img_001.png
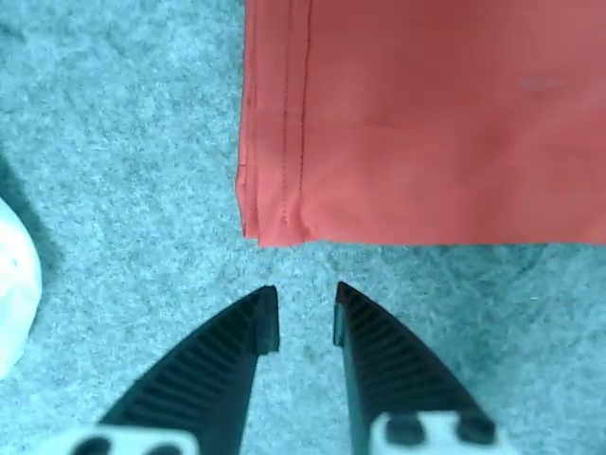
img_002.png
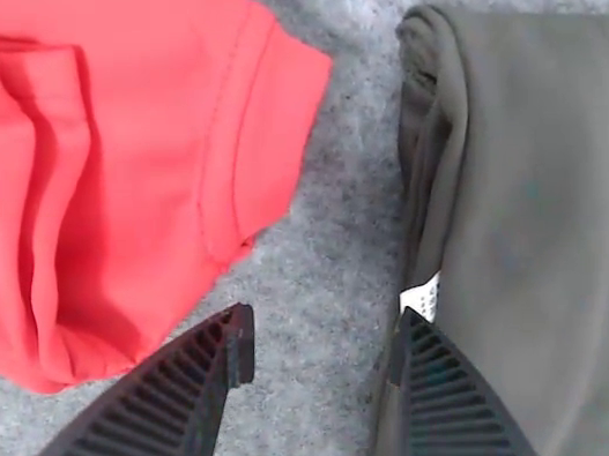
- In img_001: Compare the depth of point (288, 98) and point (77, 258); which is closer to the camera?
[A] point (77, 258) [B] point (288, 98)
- [B]
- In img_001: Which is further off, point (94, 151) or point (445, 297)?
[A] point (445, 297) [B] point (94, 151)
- [A]
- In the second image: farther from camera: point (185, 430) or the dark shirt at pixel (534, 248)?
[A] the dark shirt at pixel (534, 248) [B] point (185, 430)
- [A]
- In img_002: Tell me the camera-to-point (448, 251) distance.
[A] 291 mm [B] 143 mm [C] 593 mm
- [B]
